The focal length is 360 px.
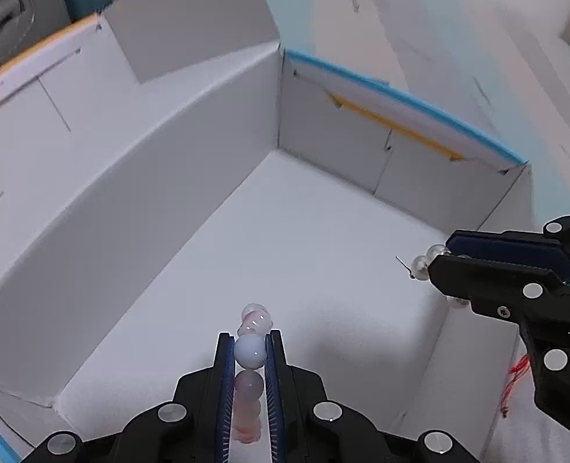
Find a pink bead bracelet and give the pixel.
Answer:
(249, 391)

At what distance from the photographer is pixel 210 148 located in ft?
0.867

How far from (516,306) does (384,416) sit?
0.172 meters

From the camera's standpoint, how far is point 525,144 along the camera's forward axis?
0.487m

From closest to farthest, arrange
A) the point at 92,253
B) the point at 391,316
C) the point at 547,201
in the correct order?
1. the point at 92,253
2. the point at 391,316
3. the point at 547,201

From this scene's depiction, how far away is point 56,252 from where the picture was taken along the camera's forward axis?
0.165m

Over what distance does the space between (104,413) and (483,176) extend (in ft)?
1.140

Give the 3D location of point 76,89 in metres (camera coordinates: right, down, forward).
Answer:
(-0.238, -0.174, 0.344)

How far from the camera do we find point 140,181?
20.9 cm

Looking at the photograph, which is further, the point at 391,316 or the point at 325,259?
the point at 325,259

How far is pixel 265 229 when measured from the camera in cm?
31.2

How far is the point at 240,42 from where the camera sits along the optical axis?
11.83 inches

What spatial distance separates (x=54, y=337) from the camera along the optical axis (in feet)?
0.604

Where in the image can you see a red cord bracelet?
(515, 379)

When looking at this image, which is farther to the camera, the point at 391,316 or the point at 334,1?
the point at 334,1

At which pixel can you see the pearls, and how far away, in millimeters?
(420, 263), 152 millimeters

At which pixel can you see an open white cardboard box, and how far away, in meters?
(146, 205), 0.225 meters

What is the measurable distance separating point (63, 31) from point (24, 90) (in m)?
0.091

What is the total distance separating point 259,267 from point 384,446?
0.758 feet

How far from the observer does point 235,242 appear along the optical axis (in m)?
0.301

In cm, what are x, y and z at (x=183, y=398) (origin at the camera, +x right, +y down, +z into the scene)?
(-2.5, 4.2, 8.1)
